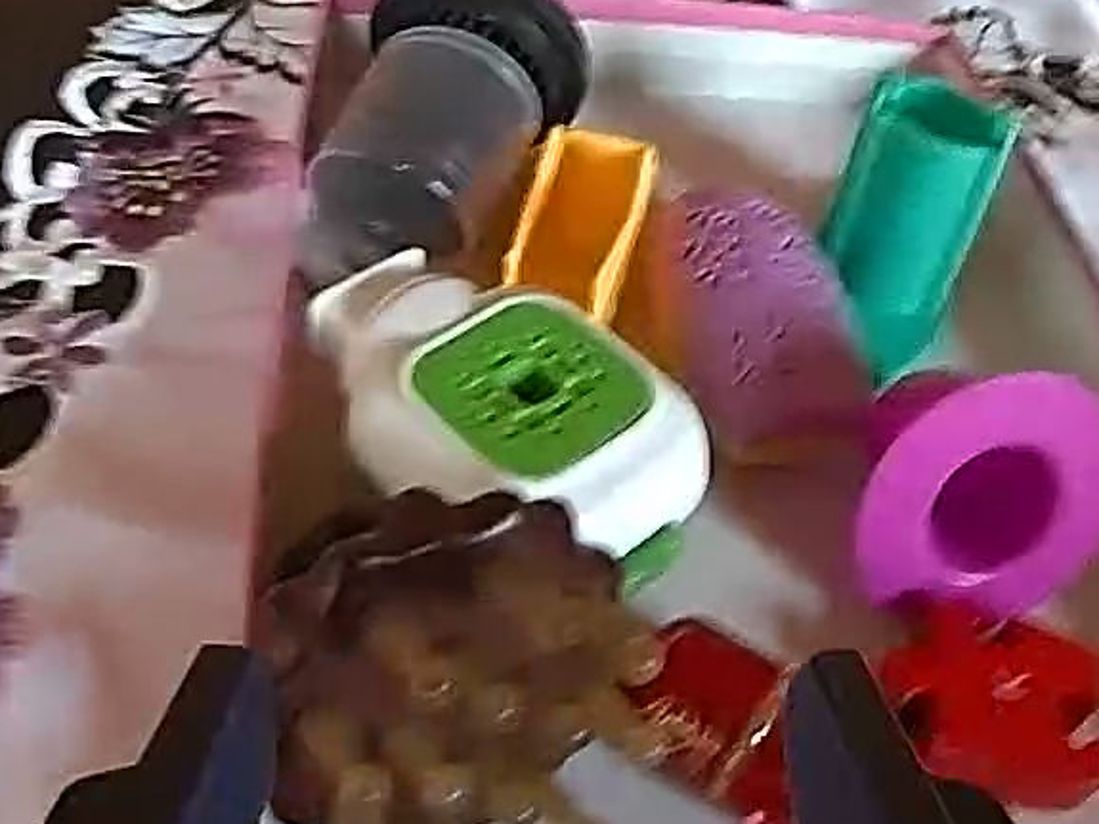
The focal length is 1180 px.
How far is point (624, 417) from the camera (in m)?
0.197
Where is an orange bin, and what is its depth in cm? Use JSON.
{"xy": [583, 224], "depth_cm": 26.0}
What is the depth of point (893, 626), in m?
0.221
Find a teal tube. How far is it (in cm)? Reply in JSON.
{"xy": [918, 224], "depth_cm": 25.5}
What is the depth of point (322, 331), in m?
0.221
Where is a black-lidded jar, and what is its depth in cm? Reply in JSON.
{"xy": [459, 100], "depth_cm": 25.6}
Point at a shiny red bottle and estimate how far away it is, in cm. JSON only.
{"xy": [717, 721], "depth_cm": 18.2}
